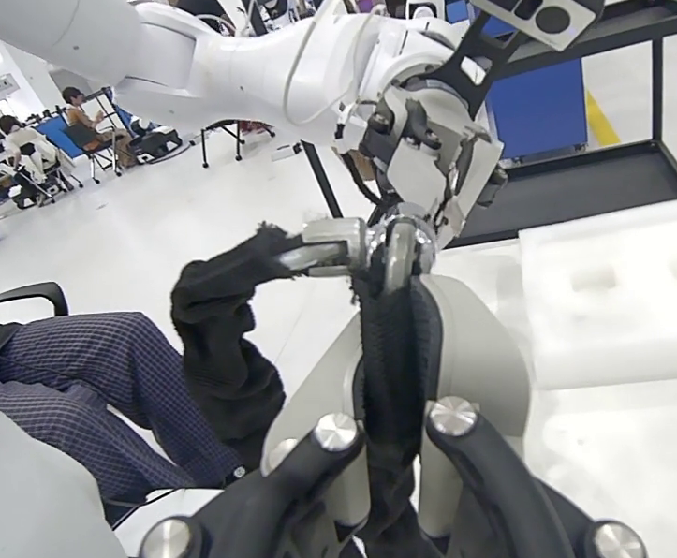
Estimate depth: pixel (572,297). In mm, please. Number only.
393
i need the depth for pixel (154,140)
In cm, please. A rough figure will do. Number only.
494
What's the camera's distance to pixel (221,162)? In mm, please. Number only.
4143
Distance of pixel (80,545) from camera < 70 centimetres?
Yes.
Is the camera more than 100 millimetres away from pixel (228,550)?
No.
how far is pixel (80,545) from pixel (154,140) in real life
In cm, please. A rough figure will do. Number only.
514
